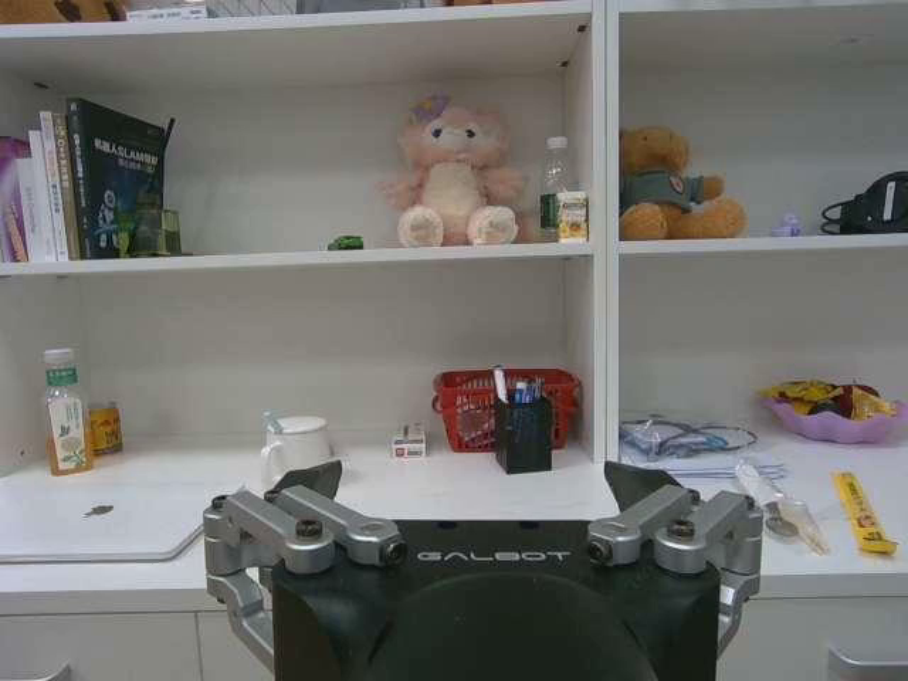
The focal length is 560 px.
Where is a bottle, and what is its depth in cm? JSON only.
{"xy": [67, 422], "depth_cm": 89.6}
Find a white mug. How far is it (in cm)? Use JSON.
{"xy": [301, 446], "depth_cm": 77.9}
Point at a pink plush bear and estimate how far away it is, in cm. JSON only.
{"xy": [456, 195], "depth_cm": 92.2}
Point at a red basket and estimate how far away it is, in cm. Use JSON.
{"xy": [464, 393], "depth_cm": 92.4}
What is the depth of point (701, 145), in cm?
104.7
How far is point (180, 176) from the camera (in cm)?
107.2
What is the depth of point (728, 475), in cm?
78.7
